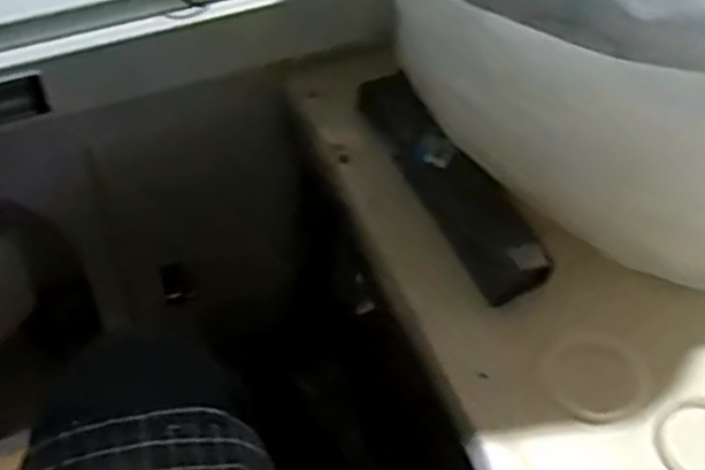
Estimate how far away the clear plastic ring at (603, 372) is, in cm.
56.1
